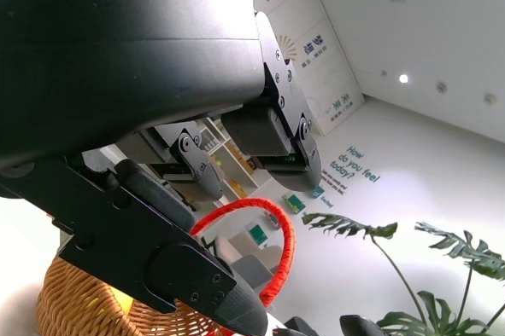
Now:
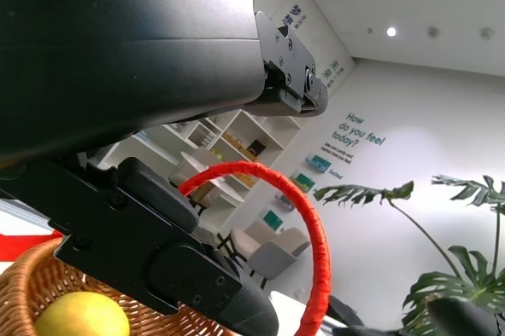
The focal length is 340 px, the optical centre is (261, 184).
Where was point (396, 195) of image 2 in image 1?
[379, 233]
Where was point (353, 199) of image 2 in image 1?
[338, 230]
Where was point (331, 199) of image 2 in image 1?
[317, 225]
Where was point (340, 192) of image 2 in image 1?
[327, 220]
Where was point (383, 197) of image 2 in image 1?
[366, 233]
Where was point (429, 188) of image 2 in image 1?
[411, 233]
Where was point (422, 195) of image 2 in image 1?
[403, 238]
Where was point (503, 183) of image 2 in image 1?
[481, 241]
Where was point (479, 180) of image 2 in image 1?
[459, 234]
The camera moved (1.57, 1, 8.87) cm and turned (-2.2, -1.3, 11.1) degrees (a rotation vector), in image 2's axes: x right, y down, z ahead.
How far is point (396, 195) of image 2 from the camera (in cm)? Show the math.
Same point in image 1: (379, 233)
Lens distortion: small
Without the rotation = (379, 233) rotated by (2.2, 1.3, -11.1) degrees = (393, 196)
Parallax in x = 393 - 396 = -3 px, too small to triangulate
Depth by eye ~ 212.2 cm
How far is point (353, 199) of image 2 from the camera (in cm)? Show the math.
Same point in image 1: (338, 230)
Lens distortion: small
Without the rotation = (338, 230) rotated by (2.2, 1.3, -11.1) degrees = (352, 201)
Parallax in y = 201 - 199 = 2 px, too small to triangulate
Depth by eye ~ 222.6 cm
